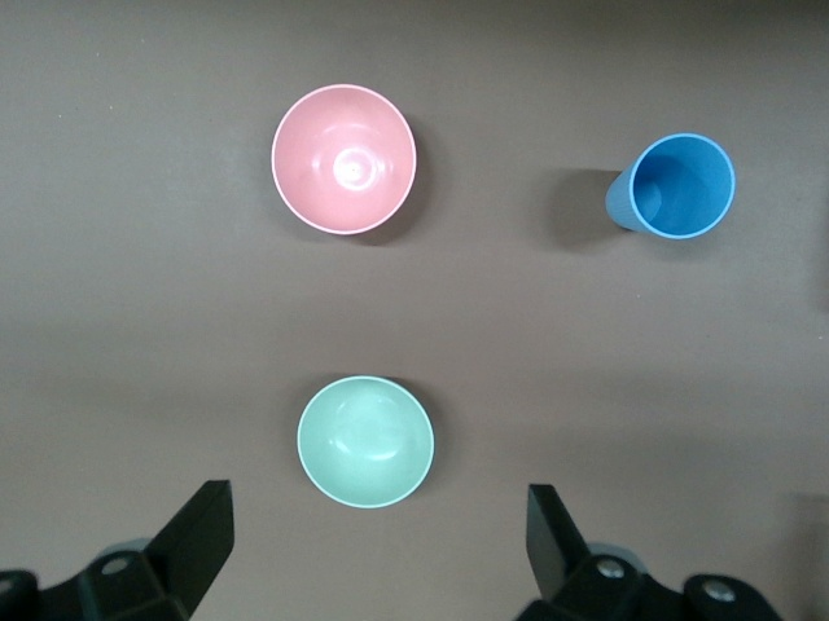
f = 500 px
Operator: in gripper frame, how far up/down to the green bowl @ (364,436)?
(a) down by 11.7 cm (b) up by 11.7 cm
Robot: a
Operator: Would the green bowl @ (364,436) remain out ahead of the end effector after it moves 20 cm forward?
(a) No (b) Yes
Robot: b
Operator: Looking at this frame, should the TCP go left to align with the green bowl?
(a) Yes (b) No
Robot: a
